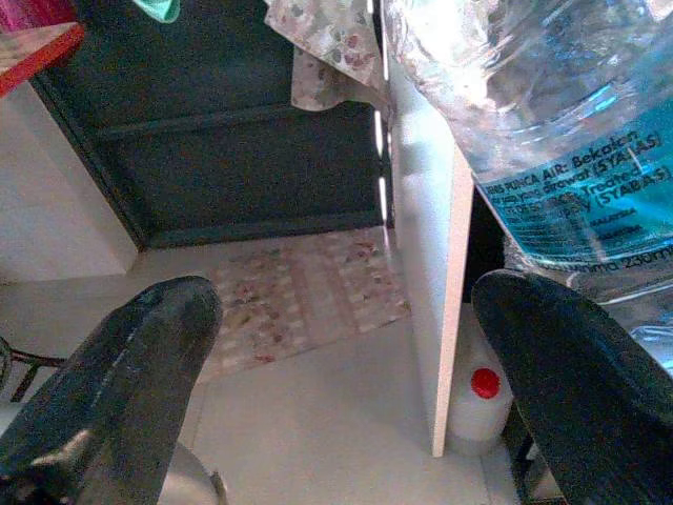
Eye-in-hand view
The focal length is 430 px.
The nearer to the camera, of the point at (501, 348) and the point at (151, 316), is the point at (151, 316).
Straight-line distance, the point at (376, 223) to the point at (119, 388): 116.4 cm.
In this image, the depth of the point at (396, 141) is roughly 82.6 cm.
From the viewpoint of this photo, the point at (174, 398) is 7.9 cm away.
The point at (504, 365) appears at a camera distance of 9.6 cm.
